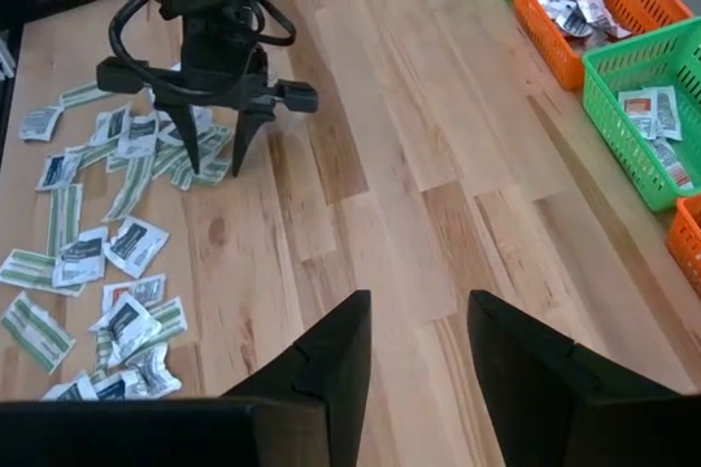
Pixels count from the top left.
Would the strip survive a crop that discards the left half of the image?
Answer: no
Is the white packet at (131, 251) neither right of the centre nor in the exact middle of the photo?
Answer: yes
